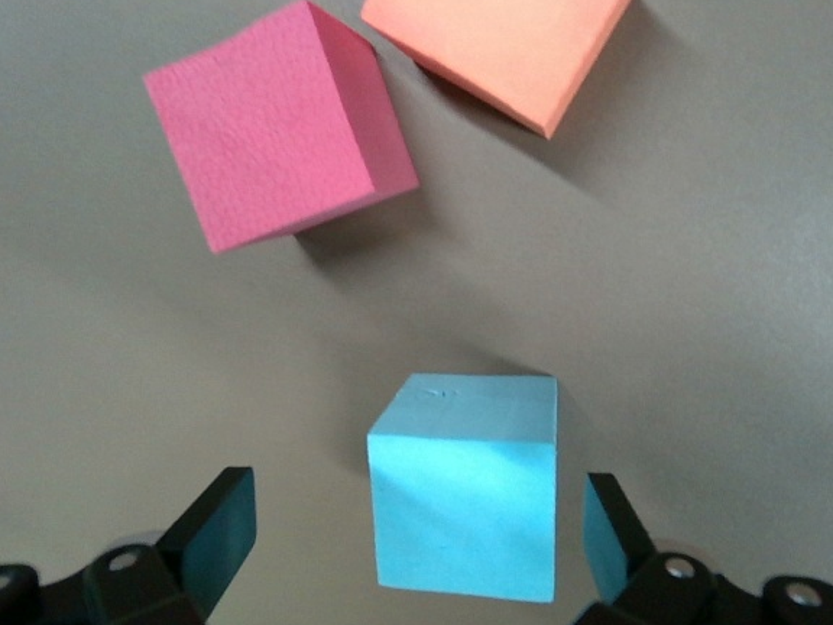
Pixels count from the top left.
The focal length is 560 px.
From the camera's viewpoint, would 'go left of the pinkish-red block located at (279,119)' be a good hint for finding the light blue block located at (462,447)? no
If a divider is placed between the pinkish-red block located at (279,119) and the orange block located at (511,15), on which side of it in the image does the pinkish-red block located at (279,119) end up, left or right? left
